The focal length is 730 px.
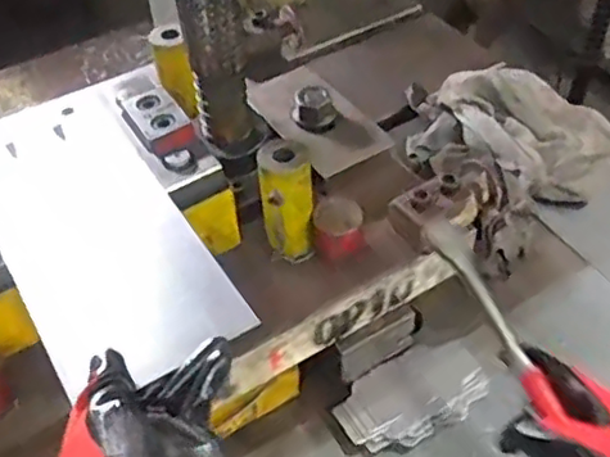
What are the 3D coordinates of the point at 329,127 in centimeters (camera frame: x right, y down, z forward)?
(2.3, -9.4, 68.2)

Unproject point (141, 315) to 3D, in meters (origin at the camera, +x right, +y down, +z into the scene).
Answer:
(-0.105, 0.056, 0.467)

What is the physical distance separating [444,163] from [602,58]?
2.006 meters

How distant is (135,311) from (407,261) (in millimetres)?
244

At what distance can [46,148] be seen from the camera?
58.3 centimetres

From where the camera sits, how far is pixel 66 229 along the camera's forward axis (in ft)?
1.728

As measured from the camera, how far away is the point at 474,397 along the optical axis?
632 millimetres

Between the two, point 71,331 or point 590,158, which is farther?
point 590,158

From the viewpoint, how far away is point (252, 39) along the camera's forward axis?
759 mm

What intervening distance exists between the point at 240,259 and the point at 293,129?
0.499ft

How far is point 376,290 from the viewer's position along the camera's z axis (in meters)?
0.598

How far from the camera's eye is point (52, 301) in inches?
18.70

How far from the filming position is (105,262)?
0.498 m

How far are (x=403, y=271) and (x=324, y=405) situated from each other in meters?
0.150

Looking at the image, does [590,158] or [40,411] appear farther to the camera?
[590,158]

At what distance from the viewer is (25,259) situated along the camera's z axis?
503 mm

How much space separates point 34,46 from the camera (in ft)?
6.580

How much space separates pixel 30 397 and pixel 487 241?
47.4 cm

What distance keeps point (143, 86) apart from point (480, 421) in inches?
16.07

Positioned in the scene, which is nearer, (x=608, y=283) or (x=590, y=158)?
(x=608, y=283)

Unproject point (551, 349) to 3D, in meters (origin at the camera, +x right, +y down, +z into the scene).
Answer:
(0.237, 0.117, 0.702)

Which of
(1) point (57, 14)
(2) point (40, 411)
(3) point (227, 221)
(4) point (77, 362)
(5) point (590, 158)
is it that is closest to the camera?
(4) point (77, 362)

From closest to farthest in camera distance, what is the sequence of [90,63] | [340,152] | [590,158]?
[340,152] < [590,158] < [90,63]
